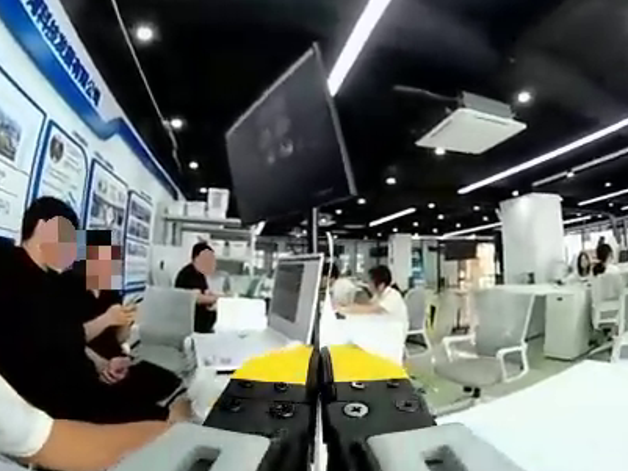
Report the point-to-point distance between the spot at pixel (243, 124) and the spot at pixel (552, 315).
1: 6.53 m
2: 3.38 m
2
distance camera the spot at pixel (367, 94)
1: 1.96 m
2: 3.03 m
2
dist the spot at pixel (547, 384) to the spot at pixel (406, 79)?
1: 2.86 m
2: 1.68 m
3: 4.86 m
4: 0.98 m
1
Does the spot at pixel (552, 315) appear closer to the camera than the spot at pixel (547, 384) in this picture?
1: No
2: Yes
1
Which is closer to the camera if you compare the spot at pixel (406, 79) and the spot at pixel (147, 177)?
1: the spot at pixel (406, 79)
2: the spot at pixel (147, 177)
1
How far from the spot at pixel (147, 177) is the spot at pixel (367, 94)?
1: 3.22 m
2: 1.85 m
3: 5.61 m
1
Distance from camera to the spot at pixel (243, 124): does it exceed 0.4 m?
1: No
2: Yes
2
